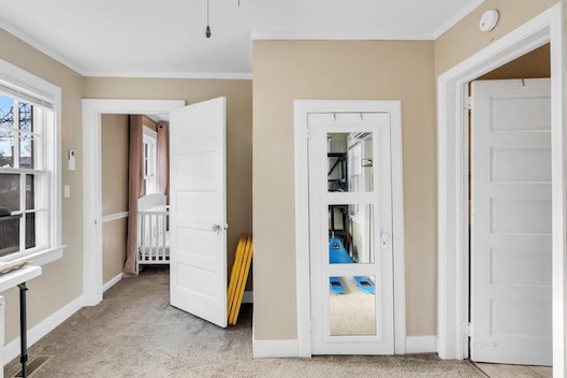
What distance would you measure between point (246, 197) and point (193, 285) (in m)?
1.05

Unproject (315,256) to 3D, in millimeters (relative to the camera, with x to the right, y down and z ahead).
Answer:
(238, 516, 2494)

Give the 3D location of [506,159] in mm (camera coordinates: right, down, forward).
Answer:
(1569, -211, 2356)

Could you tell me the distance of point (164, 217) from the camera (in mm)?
4646

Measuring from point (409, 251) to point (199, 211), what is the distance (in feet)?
6.17

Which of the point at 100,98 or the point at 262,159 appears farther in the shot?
the point at 100,98

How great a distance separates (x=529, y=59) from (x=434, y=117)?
0.74 m

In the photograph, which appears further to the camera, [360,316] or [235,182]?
[235,182]

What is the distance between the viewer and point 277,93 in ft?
8.08

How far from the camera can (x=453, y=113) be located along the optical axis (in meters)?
2.43

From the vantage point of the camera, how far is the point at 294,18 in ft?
7.49

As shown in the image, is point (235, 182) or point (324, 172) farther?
point (235, 182)

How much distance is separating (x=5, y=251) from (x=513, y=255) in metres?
3.80

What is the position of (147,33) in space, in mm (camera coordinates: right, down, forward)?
(-1073, -1223, 2449)

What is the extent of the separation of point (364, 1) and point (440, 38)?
764 mm

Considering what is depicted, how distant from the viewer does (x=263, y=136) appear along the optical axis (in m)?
2.46

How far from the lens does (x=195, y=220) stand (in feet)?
10.1

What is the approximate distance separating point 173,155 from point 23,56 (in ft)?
4.71

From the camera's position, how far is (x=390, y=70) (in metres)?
2.53

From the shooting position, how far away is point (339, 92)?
2499 millimetres

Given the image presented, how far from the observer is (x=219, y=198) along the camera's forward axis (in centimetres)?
288
